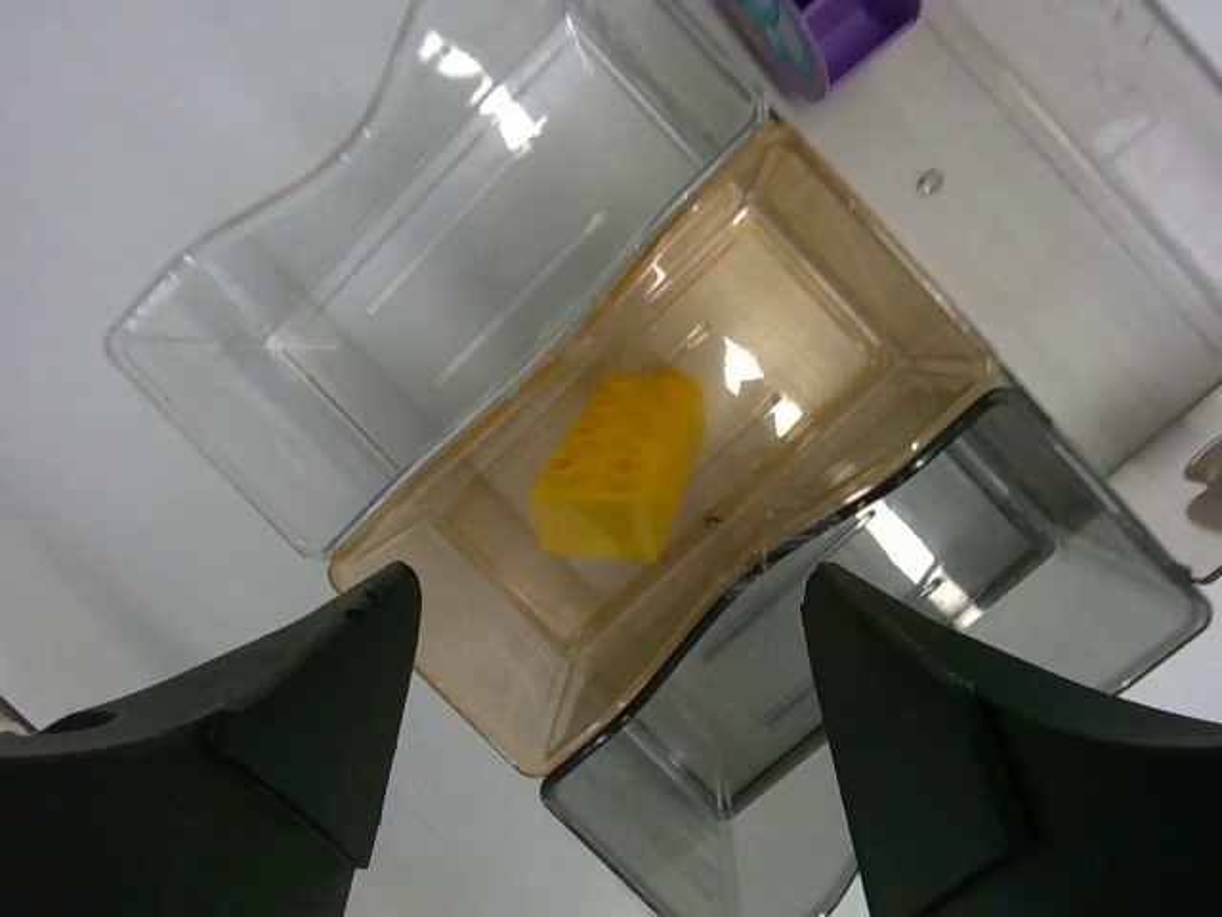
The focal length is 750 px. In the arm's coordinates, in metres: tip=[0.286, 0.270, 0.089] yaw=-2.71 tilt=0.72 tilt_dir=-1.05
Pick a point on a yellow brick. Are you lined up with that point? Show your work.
Yellow brick: at (608, 491)
Where the gripper would land, going straight down: (622, 542)
Error right in the picture ≈ -0.003 m
Error up in the picture ≈ 0.012 m
Picture right, in the arm's axes = (cos(yaw), sin(yaw)) = (cos(-2.71), sin(-2.71)) = (-0.908, -0.418)
Picture up, in the arm's axes = (-sin(yaw), cos(yaw)) = (0.418, -0.908)
Move = error right × picture right + error up × picture up = -0.003 × (-0.908, -0.418) + 0.012 × (0.418, -0.908) = (0.008, -0.010) m
Target = tip + move = (0.286, 0.270) + (0.008, -0.010) = (0.294, 0.260) m
Distance to move = √(0.008² + (-0.010)²) = 0.013 m
Lined up (within 0.02 m)? 0.013 < 0.02, so yes
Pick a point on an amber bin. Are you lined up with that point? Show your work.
Amber bin: at (829, 354)
Where the gripper would land, going straight down: (622, 542)
Error right in the picture ≈ 0.062 m
Error up in the picture ≈ 0.045 m
Picture right, in the arm's axes = (cos(yaw), sin(yaw)) = (cos(-2.71), sin(-2.71)) = (-0.908, -0.418)
Picture up, in the arm's axes = (-sin(yaw), cos(yaw)) = (0.418, -0.908)
Move = error right × picture right + error up × picture up = 0.062 × (-0.908, -0.418) + 0.045 × (0.418, -0.908) = (-0.037, -0.067) m
Target = tip + move = (0.286, 0.270) + (-0.037, -0.067) = (0.249, 0.203) m
Distance to move = √((-0.037)² + (-0.067)²) = 0.077 m
Lined up (within 0.02 m)? 0.077 ≥ 0.02, so no
